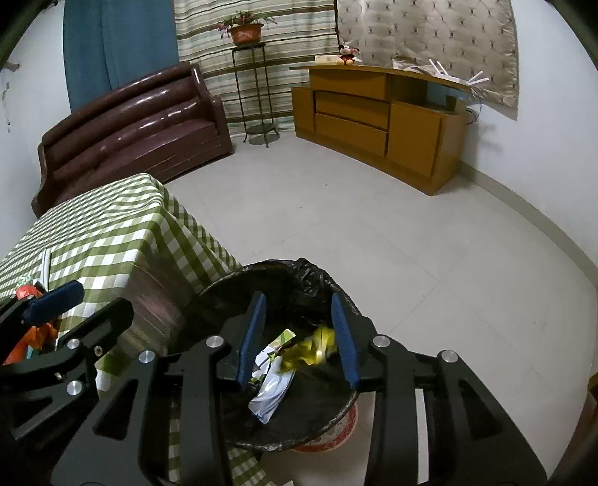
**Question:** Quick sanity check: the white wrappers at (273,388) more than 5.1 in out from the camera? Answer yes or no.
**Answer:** Yes

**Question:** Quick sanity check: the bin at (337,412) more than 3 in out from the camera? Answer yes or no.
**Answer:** Yes

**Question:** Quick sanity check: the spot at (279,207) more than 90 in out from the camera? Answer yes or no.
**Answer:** No

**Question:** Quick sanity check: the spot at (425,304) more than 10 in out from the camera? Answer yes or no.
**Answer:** Yes

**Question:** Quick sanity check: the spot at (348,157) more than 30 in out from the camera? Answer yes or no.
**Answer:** Yes

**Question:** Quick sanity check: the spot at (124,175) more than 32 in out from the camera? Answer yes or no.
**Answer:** Yes

